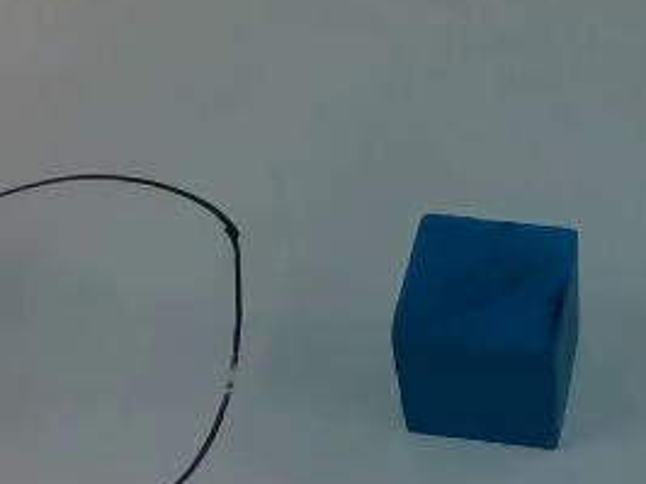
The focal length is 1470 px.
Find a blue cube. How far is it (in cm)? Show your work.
Pixel: (486, 329)
Edges: (473, 439), (497, 221)
Size in pixels = sqrt((497 - 473)**2 + (439 - 221)**2) = 219 px
Physical size ~ 6.8 cm
Depth = focal length * physical size / size in pixels = 1470 * 6.8 / 219 = 45.6 cm
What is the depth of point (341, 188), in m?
0.54
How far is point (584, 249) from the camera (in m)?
0.52
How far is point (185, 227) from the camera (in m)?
0.53
